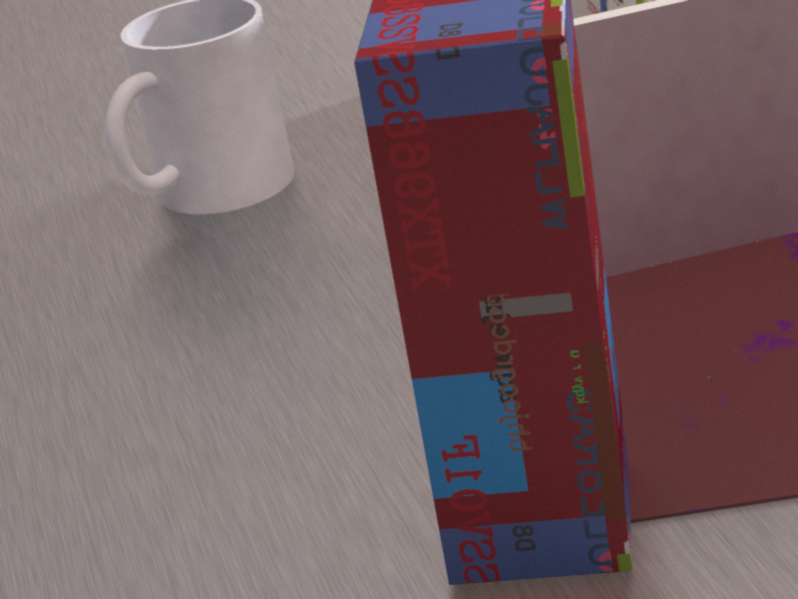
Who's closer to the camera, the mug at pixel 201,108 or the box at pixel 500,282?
box
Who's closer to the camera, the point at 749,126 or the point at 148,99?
point at 749,126
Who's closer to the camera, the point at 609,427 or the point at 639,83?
point at 609,427
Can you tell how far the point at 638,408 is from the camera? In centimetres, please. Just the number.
76.2
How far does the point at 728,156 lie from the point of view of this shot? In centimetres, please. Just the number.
85.0
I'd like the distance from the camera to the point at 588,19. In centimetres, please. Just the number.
81.3
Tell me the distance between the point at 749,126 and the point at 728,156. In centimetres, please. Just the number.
1.6
